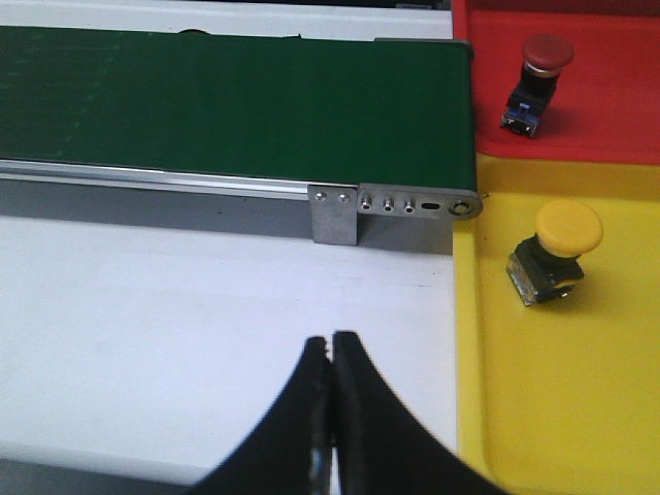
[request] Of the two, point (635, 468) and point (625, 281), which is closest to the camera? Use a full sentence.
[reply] In this photo, of point (635, 468) and point (625, 281), the one closer to the camera is point (635, 468).
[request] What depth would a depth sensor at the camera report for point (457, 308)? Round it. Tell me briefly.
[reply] The range from the camera to point (457, 308) is 33 centimetres.
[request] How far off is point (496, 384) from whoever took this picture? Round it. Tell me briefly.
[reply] Measured from the camera, point (496, 384) is 32 centimetres away.
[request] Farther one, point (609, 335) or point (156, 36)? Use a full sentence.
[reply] Checking point (609, 335) against point (156, 36), the farther from the camera turns out to be point (156, 36).
